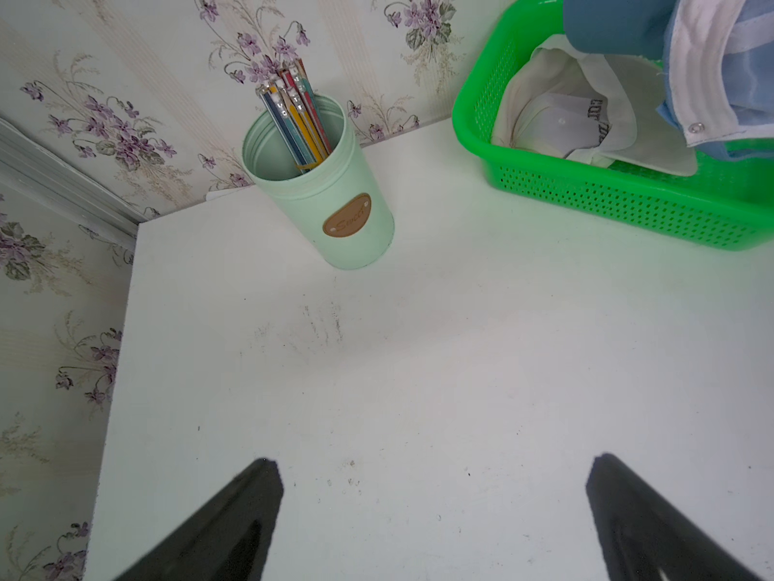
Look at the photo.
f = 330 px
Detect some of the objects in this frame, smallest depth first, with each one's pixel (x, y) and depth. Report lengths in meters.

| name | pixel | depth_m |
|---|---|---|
| pencil | [281, 102] | 0.288 |
| pencil | [303, 85] | 0.289 |
| pencil | [296, 109] | 0.293 |
| pencil | [296, 117] | 0.296 |
| mint green cup | [339, 206] | 0.317 |

